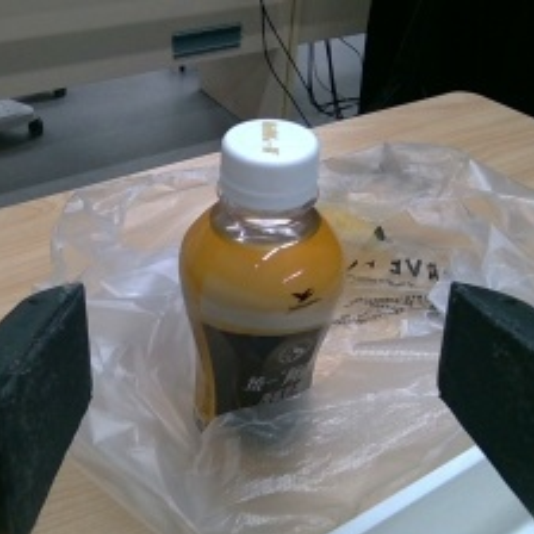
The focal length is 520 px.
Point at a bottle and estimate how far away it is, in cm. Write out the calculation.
Location: (263, 272)
Endpoints: (182, 278), (341, 260)
Size in pixels = √((341 − 182)² + (278 − 260)²) = 160 px
True size ≈ 5.3 cm
Distance = focal length × true size ÷ size in pixels = 520 × 5.3 ÷ 160 = 17.2 cm
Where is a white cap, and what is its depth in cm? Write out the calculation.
Location: (270, 146)
Endpoints: (222, 164), (318, 164)
Size in pixels = 318 − 222 = 96 px
True size ≈ 2.8 cm
Distance = focal length × true size ÷ size in pixels = 520 × 2.8 ÷ 96 = 15.2 cm
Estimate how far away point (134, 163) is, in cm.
163.3
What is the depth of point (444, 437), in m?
0.174
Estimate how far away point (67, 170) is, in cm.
160.7
